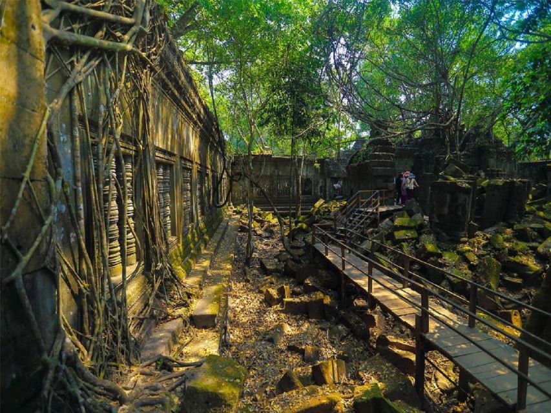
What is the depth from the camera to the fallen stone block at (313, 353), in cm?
491.4
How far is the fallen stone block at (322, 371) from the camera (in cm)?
410.2
